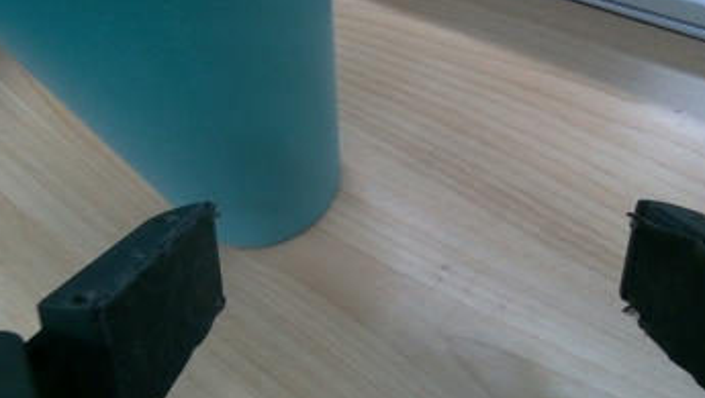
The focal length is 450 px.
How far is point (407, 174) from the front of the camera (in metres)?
0.167

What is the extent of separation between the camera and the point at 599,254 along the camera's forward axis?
0.462 ft

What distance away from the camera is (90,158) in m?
0.193

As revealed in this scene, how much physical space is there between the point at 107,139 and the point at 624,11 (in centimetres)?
22.3

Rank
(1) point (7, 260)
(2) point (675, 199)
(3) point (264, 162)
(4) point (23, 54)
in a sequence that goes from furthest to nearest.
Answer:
(1) point (7, 260) → (2) point (675, 199) → (3) point (264, 162) → (4) point (23, 54)

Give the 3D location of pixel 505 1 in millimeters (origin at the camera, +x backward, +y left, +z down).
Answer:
(-220, -79, -102)

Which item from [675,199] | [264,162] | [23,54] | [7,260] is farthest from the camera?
[7,260]

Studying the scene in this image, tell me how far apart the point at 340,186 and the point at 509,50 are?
10.5 centimetres

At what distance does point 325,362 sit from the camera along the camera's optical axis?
134mm

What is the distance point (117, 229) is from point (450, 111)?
0.137 metres

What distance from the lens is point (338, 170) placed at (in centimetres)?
16.2

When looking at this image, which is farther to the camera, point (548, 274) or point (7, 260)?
point (7, 260)

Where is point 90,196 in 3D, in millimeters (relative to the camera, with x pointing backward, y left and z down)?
(-182, 103, -1)

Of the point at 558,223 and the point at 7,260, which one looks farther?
the point at 7,260

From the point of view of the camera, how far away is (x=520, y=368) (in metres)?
0.126

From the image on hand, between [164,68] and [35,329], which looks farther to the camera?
[35,329]

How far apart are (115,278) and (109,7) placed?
4.4cm

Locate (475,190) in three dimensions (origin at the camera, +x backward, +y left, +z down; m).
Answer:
(-0.160, -0.045, -0.003)

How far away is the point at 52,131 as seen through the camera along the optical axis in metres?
0.205

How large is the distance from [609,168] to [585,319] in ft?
0.199

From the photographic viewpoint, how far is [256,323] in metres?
0.144

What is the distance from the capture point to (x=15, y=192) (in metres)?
0.188

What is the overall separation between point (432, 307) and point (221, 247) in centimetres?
7.6
